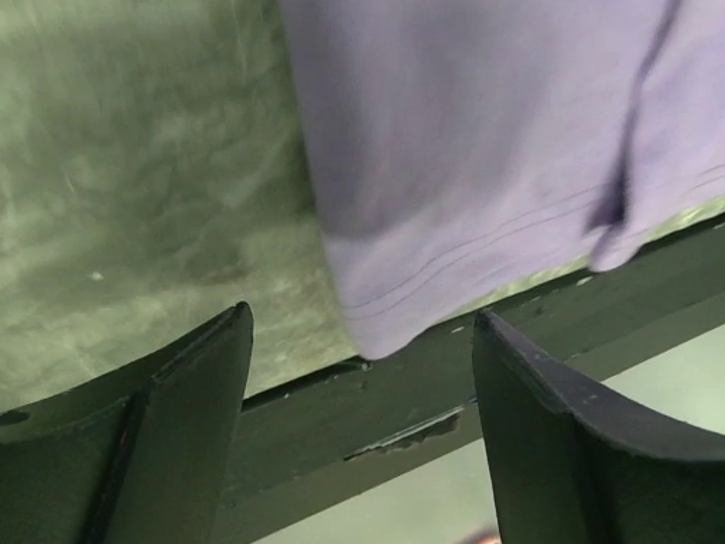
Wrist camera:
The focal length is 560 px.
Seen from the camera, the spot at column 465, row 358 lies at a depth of 25 cm.
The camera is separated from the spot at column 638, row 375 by 35 cm.
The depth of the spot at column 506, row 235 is 20 cm.
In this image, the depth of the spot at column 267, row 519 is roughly 28 cm.
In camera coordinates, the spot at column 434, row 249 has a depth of 19 cm.
